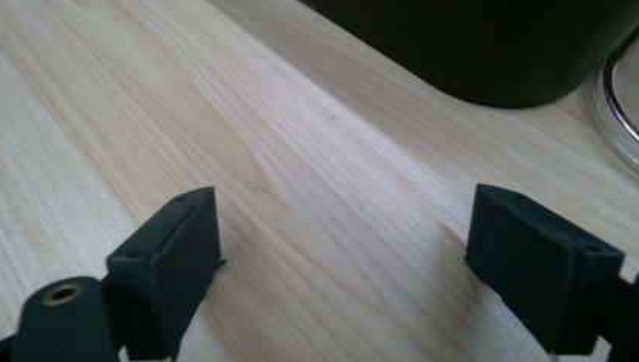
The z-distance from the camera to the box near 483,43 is 4.3 inches.
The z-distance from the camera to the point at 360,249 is 4.1 inches.
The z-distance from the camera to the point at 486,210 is 3.1 inches.
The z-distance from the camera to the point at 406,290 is 3.8 inches.
